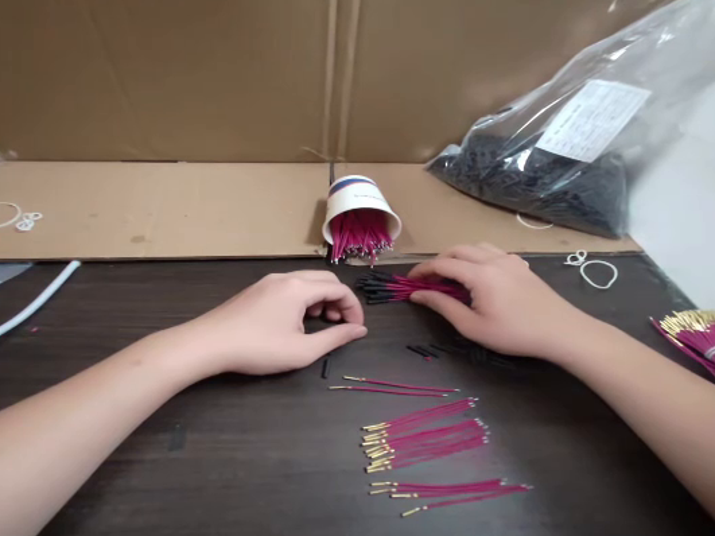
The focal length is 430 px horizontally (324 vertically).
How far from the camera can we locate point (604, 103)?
38.4 centimetres

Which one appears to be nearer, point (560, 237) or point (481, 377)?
point (481, 377)

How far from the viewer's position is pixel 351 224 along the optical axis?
1.418 ft

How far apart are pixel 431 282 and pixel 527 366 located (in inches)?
4.92

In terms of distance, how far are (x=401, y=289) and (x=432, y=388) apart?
11.9 cm

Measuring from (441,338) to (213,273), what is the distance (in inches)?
8.93

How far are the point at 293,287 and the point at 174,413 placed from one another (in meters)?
0.149

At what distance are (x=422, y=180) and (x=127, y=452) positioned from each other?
0.464 meters

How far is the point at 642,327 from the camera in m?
0.410

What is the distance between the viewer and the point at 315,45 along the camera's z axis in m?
0.412

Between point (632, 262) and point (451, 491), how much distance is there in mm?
372

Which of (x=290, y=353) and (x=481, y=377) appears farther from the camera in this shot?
(x=481, y=377)

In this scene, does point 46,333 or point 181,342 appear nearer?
point 181,342

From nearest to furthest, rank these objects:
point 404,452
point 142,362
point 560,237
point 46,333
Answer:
point 142,362
point 404,452
point 46,333
point 560,237

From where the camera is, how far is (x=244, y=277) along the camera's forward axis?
1.336 ft

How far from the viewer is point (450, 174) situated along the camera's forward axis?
0.509 m

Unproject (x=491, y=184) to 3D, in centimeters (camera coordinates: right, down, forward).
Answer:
(14.4, -11.6, 47.2)

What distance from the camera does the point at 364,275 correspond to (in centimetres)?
41.2

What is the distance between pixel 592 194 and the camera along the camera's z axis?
449 mm

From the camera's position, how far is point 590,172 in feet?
1.426

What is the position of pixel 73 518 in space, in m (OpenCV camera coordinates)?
(-0.174, 0.203, 0.249)

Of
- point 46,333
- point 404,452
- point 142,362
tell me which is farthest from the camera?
point 46,333

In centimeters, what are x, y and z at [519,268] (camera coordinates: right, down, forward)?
(12.8, 0.2, 34.4)
